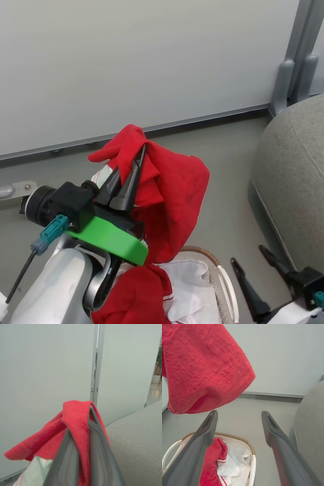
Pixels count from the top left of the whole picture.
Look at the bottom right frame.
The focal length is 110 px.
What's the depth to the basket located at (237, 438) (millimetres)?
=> I'd estimate 421 millimetres.
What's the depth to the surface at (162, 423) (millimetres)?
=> I'd estimate 671 millimetres.
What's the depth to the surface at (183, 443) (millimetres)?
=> I'd estimate 415 millimetres.
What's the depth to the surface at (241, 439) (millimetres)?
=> I'd estimate 414 millimetres.
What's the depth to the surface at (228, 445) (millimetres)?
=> I'd estimate 447 millimetres.
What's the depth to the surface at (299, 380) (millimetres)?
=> I'd estimate 659 millimetres.
